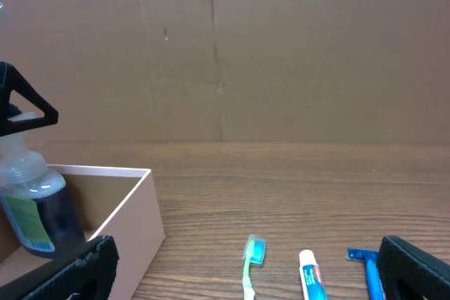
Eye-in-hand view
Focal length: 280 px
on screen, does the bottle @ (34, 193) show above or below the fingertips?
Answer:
In the image, the bottle @ (34, 193) is above the fingertips.
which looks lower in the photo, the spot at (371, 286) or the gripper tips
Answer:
In the photo, the spot at (371, 286) appears lower than the gripper tips.
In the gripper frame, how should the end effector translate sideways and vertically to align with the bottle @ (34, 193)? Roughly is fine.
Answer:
Move 23 cm to the left and 9 cm down.
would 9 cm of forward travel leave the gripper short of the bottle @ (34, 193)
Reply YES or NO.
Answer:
YES
